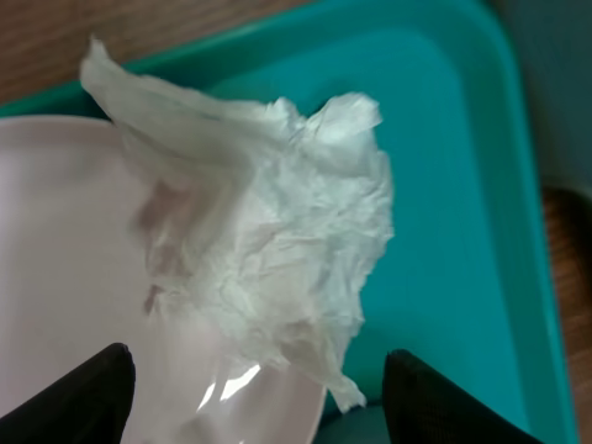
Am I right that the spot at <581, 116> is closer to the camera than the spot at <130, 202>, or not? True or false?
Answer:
false
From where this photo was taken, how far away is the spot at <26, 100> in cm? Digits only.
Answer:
11.8
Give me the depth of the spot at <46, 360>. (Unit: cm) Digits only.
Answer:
14.5
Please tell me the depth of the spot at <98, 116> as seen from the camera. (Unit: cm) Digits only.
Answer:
12.5
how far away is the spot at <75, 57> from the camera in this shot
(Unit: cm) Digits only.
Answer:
13.5
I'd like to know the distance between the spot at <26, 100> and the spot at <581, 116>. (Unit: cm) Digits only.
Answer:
19.8
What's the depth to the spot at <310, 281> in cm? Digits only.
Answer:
14.4
